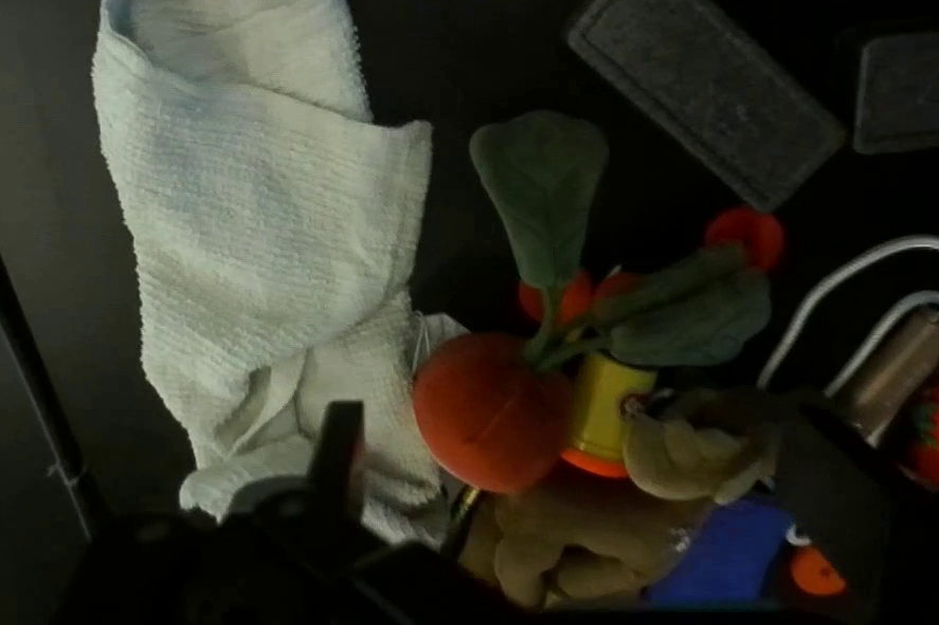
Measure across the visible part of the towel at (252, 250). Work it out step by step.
True size ≈ 13.1 cm
Edge pixels: (136, 255), (415, 244)
Size in pixels = √((415 - 136)² + (255 - 244)²) = 279 px
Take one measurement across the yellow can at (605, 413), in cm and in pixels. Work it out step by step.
True size ≈ 5.6 cm
Edge pixels: (588, 471), (620, 364)
Size in pixels = √((620 - 588)² + (471 - 364)²) = 112 px
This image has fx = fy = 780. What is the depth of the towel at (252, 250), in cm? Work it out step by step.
Distance = focal length · true size / size in pixels = 780 · 13.1 / 279 = 36.6 cm
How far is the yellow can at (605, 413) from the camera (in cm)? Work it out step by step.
Distance = focal length · true size / size in pixels = 780 · 5.6 / 112 = 39.0 cm
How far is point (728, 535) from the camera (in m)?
0.437
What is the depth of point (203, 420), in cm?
39.6
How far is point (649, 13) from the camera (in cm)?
32.1
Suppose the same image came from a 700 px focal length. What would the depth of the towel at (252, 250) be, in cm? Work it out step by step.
Distance = focal length · true size / size in pixels = 700 · 13.1 / 279 = 32.9 cm
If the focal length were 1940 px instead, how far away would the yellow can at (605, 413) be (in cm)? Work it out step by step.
Distance = focal length · true size / size in pixels = 1940 · 5.6 / 112 = 97.0 cm
